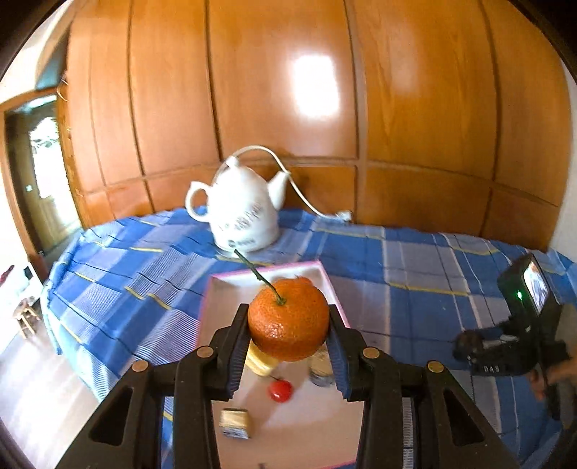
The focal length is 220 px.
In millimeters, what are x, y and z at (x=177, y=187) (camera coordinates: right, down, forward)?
(-380, -221, 680)

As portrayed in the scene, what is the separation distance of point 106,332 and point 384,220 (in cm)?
67.0

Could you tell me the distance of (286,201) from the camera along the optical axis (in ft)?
1.966

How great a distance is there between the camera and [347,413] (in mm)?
180

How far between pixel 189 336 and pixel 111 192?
0.967m

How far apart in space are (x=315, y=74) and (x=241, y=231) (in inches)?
15.77

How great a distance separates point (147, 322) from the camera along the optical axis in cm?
29.8

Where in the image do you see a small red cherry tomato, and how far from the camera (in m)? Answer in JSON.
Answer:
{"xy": [280, 390], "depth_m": 0.193}

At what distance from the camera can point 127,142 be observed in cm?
62.2

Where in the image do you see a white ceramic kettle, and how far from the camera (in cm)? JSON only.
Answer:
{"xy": [243, 213], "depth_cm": 41.0}

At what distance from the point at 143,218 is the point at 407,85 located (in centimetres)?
93.5

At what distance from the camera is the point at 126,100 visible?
0.520 meters

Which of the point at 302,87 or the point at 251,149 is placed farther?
the point at 251,149

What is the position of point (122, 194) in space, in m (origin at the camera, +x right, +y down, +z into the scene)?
(-0.753, -0.260, 0.783)

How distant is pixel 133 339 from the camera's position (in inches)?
10.34

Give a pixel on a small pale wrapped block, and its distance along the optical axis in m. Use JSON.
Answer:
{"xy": [235, 423], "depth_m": 0.155}

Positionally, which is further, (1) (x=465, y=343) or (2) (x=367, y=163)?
(2) (x=367, y=163)

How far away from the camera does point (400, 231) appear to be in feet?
1.611

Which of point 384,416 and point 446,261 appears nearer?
point 384,416

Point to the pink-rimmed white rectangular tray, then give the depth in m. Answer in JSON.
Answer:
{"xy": [224, 289], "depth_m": 0.361}

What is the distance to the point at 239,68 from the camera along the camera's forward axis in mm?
416
